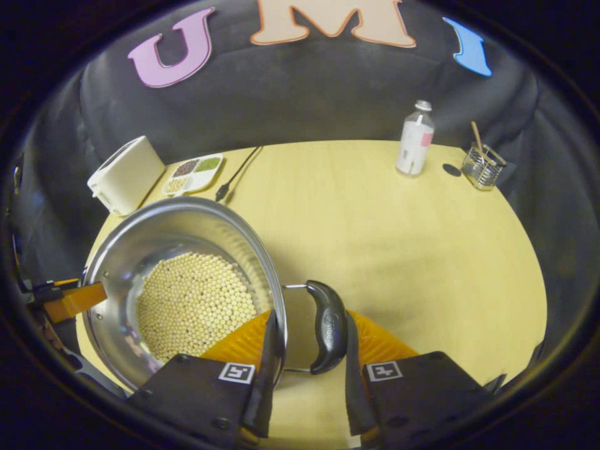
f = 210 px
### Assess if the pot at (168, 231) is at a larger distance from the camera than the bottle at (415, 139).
no

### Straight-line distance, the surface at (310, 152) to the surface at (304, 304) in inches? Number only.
16.0

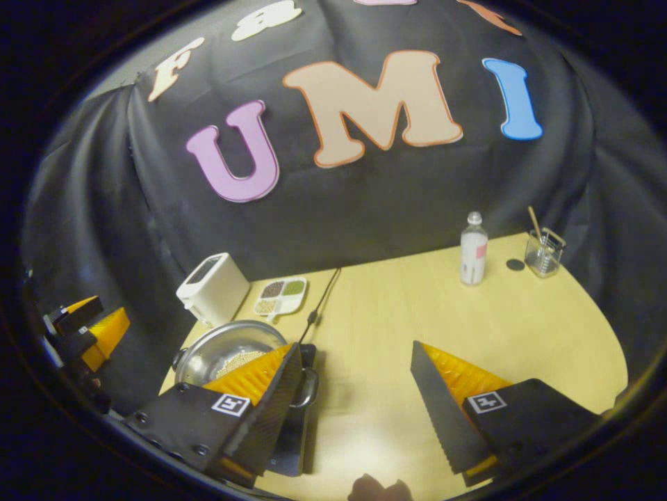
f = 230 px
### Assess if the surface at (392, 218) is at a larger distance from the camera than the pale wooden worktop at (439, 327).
yes

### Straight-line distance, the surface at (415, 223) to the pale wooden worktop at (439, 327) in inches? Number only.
12.8

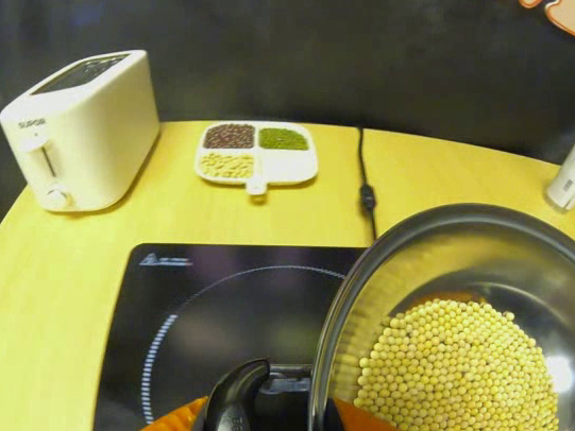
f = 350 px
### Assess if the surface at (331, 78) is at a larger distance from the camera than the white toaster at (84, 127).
yes

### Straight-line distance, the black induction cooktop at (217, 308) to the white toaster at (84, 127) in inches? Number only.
9.2

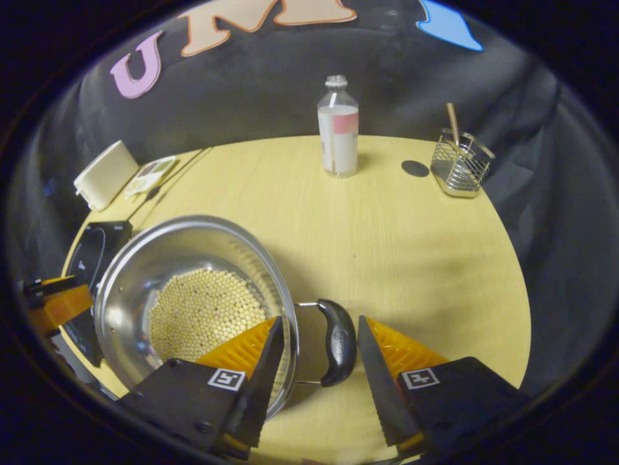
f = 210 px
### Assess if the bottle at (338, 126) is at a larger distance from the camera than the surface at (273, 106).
no

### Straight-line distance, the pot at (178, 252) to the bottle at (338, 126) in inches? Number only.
11.7

